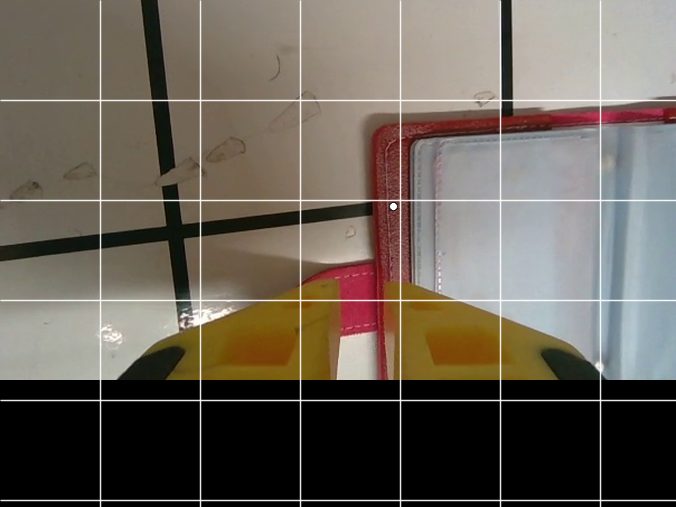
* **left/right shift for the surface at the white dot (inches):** right by 0.4
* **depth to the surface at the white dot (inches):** 5.0
